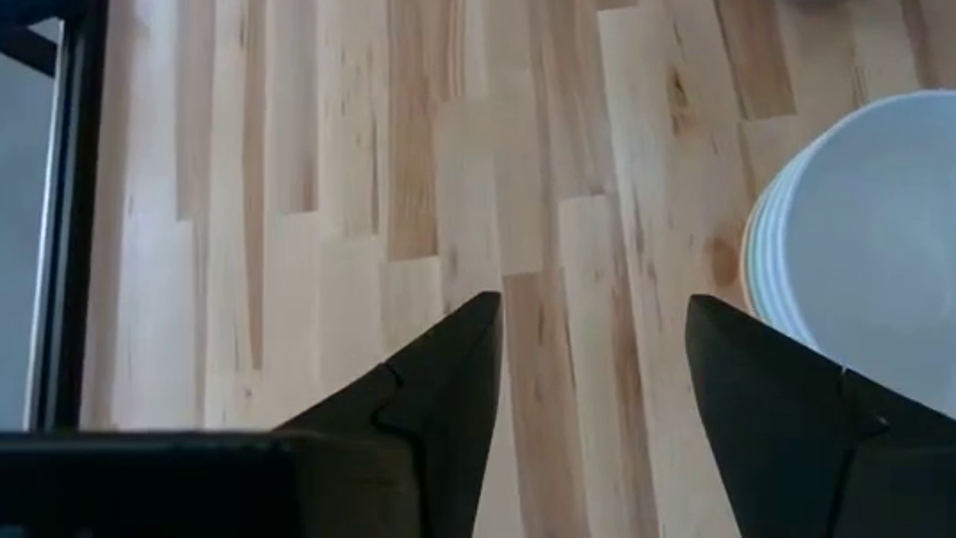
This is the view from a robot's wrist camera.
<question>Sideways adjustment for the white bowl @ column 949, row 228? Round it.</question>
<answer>21 cm to the right</answer>
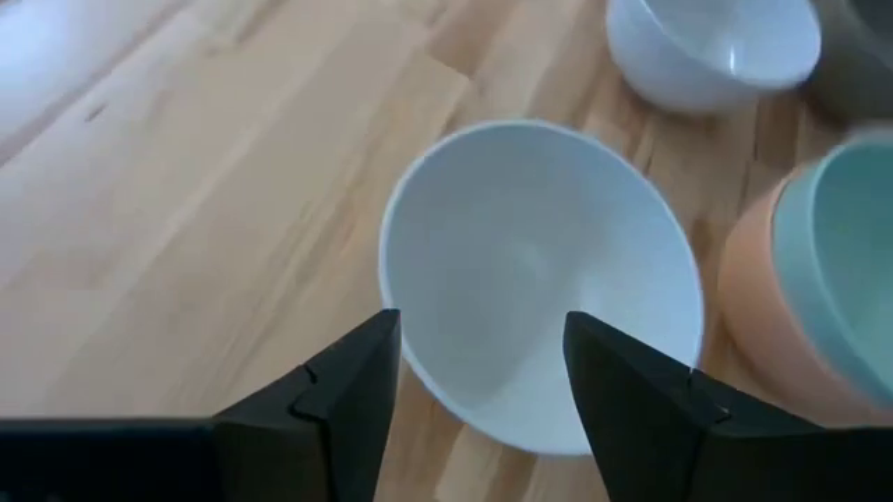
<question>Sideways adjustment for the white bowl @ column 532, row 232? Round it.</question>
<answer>4 cm to the right</answer>
